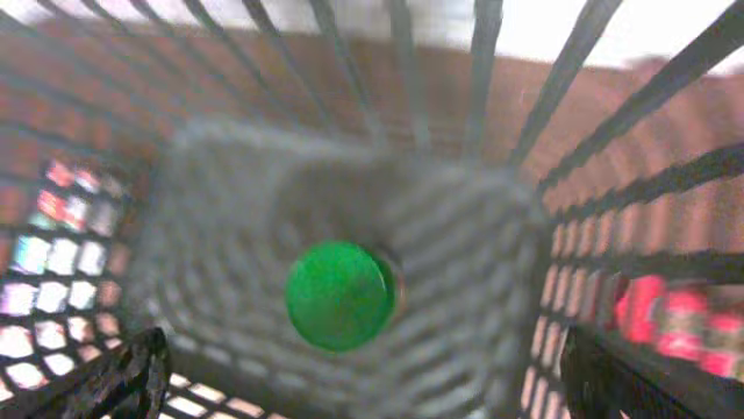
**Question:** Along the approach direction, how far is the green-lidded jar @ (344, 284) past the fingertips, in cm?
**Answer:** Approximately 11.5 cm.

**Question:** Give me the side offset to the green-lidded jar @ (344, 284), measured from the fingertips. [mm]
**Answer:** Left: 15 mm.

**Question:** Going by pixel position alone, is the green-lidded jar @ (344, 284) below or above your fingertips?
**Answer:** Above.

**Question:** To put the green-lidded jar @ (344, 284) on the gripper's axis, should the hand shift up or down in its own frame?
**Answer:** Down.

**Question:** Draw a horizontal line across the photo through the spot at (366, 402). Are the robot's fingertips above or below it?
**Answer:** Above.

